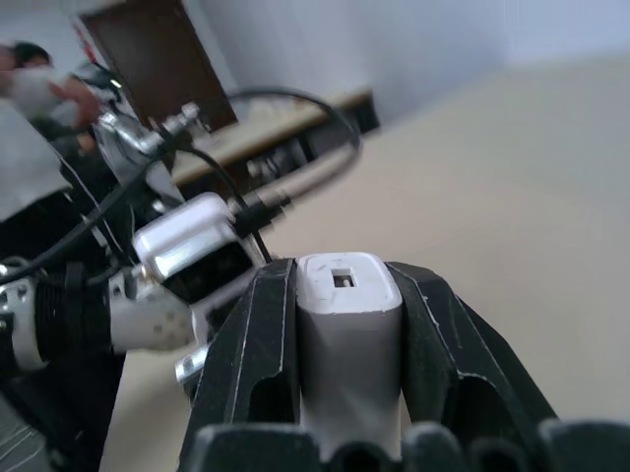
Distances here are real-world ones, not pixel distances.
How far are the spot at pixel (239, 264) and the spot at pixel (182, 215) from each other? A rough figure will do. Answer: 0.04 m.
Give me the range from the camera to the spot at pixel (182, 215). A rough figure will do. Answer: 0.19 m.
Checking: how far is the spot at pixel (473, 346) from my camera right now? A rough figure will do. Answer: 0.06 m.
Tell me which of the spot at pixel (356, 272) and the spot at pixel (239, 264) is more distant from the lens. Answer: The spot at pixel (239, 264).
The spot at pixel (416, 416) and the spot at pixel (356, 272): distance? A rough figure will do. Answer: 0.03 m.
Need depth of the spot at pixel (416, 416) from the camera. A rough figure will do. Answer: 0.07 m.
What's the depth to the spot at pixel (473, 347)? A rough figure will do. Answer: 0.06 m.
